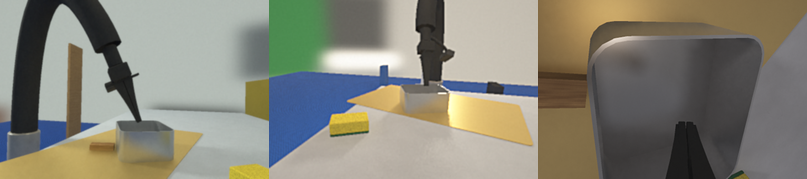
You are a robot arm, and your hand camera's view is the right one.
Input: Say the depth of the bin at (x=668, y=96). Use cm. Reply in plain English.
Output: Measured from the camera, the bin at (x=668, y=96) is 19.6 cm away.
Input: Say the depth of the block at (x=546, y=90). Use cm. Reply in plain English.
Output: Measured from the camera, the block at (x=546, y=90) is 13.6 cm away.
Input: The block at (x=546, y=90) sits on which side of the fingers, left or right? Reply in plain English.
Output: To line up with the block at (x=546, y=90), the gripper must shift left.
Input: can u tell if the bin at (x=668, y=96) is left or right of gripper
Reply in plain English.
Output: Relative to the gripper, the bin at (x=668, y=96) is on the left.
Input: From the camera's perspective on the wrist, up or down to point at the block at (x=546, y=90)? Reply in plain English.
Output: To point straight at the block at (x=546, y=90), the robot's hand shifts in its camera picture up.
